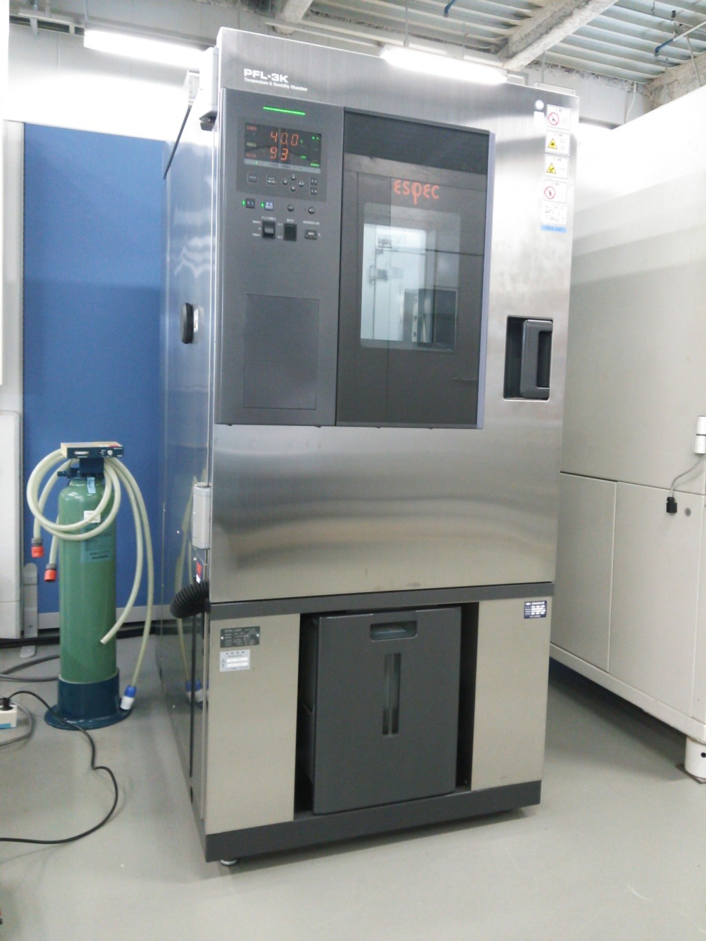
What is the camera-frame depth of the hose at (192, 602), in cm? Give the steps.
Edge pixels: (170, 604), (208, 604)
Actual span parallel to the image plane: about 8.2 cm
Span in the image = 208 - 170 = 38 px
Focal length: about 760 px
Distance from the camera = focal length * actual span / span in the image = 760 * 8.2 / 38 = 164.0 cm
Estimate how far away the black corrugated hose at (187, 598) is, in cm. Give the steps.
Edge pixels: (171, 602), (208, 602)
Actual span parallel to the image plane: about 8.1 cm
Span in the image = 208 - 171 = 37 px
Distance from the camera = focal length * actual span / span in the image = 760 * 8.1 / 37 = 166.4 cm
